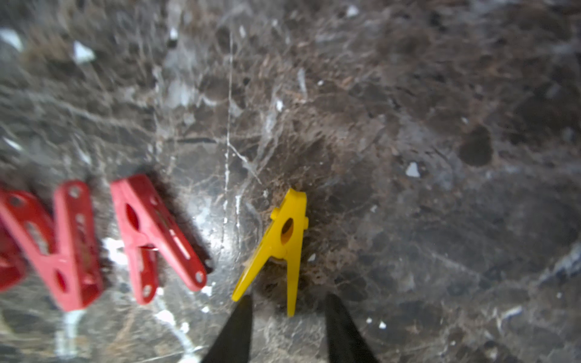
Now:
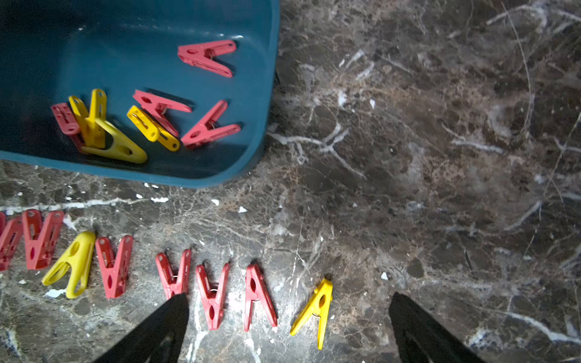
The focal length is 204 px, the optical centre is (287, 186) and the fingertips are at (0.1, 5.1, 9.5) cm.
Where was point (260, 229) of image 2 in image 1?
[138, 98]
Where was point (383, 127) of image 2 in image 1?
out of view
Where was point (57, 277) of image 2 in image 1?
out of view
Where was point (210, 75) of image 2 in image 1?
out of view
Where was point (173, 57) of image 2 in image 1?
out of view
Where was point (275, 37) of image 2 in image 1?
out of view
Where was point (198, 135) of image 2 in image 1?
out of view
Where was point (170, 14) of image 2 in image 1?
out of view
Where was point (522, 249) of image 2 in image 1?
out of view
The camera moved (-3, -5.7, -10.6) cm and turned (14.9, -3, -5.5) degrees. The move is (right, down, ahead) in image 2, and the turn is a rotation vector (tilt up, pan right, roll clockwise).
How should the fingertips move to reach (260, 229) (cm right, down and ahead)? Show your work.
In image 1: (138, 98)
Lens distortion: small
Without the rotation = (138, 98) rotated by (-14.9, 3, 5.5) degrees = (170, 146)
Parallax in x = 170 - 260 = -90 px
Pixels from centre = 170 - 287 = -117 px
Depth = (focal length * move right - pixels from centre * move ahead) / parallax = (204 * (-3) - (-117) * (-10.6)) / (-90) = (-612 - 1240.2) / (-90) = -1852.2 / (-90) = 20.6 cm
Right of the camera ≈ -2.7 cm
Down from the camera ≈ 4.1 cm
Offset = (right, down, depth) - fingertips = (-2.7, 4.1, 20.6) - (0.1, 5.1, 9.5) = (-2.8, -1.0, 11.1) cm
Would closing now pinch that exact spot? no
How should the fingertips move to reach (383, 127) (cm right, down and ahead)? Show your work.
In image 1: out of view, so can't triangulate
Depth ≈ 20.3 cm
Right of the camera ≈ 9.6 cm
Down from the camera ≈ -5.4 cm
Offset = (right, down, depth) - fingertips = (9.6, -5.4, 20.3) - (0.1, 5.1, 9.5) = (9.5, -10.5, 10.8) cm
Would closing now pinch that exact spot? no
